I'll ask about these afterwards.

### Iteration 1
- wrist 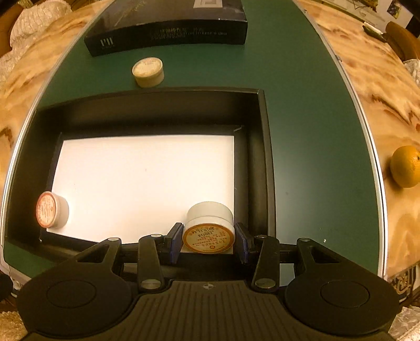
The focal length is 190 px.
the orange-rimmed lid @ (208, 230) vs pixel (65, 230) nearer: the orange-rimmed lid @ (208, 230)
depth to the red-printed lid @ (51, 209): 6.2 inches
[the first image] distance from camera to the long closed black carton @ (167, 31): 9.1 inches
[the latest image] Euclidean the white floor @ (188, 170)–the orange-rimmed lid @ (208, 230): 3.2 inches

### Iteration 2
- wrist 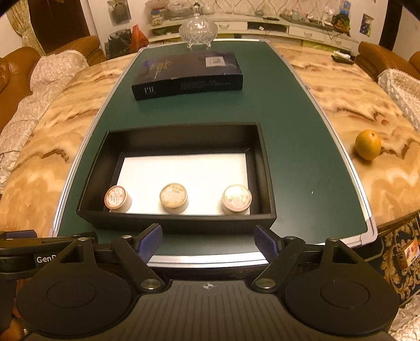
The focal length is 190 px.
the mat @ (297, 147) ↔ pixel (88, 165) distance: 16.3 inches
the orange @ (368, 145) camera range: 11.5 inches
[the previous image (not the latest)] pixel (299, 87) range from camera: 9.2 inches
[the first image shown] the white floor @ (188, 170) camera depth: 7.7 inches
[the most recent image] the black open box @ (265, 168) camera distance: 9.8 inches
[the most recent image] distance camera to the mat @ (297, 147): 13.3 inches
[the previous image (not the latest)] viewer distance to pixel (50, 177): 7.6 inches
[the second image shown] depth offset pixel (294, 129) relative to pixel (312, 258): 11.3 inches
